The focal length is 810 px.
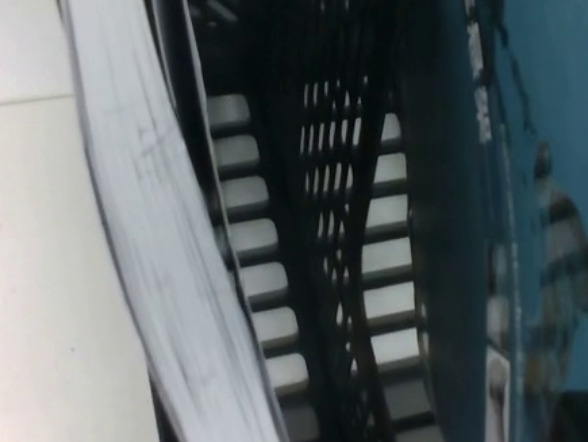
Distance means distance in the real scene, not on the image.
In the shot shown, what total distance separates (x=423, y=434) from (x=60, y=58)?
269 mm

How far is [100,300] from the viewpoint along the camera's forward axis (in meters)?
0.436

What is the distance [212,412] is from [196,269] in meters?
0.028

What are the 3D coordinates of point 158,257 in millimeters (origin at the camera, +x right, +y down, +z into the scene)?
(-26, 7, 159)

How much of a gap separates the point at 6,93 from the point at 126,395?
173 millimetres

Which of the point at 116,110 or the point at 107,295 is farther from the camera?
the point at 107,295

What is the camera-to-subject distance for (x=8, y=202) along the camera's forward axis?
447mm

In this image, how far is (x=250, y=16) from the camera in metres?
0.380

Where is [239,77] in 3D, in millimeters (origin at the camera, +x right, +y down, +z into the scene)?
(-28, -75, 431)

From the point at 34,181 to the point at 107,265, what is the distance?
61 millimetres

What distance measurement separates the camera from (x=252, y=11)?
37.6cm

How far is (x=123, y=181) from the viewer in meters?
0.163

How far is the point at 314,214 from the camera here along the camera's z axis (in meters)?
0.379

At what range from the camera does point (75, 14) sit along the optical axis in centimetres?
17.3

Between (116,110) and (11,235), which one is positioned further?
(11,235)

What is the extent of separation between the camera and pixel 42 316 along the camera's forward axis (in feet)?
1.405

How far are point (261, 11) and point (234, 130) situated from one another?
0.081 m

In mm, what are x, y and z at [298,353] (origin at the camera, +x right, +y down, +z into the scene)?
(2, 67, 408)

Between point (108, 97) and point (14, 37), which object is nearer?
point (108, 97)

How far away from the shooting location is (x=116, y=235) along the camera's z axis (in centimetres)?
16.0
